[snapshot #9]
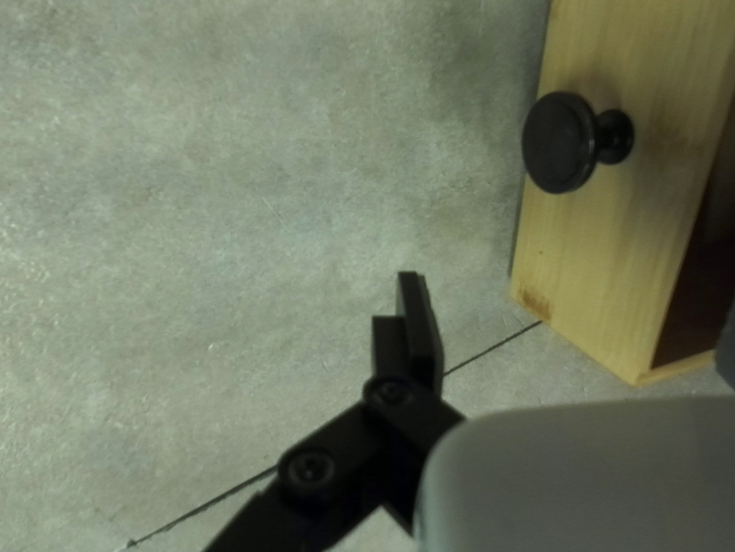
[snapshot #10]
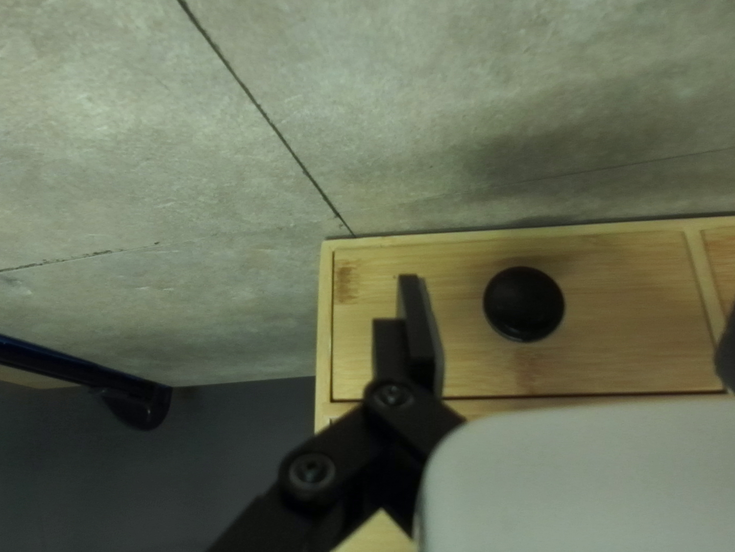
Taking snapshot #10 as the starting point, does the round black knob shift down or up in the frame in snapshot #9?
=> up
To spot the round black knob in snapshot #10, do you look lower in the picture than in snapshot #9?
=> yes
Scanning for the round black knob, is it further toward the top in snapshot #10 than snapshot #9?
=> no
